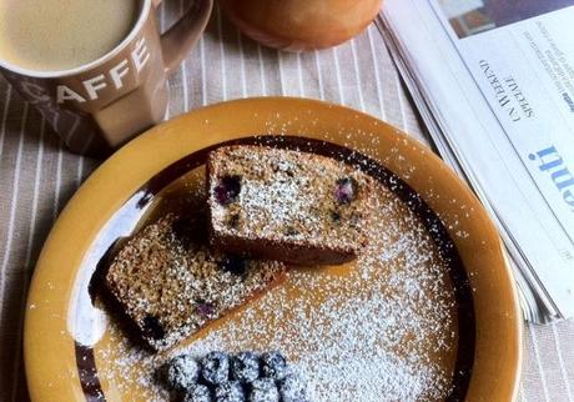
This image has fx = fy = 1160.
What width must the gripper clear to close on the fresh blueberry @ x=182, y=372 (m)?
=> 0.015m
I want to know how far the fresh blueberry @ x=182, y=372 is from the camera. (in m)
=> 0.476m
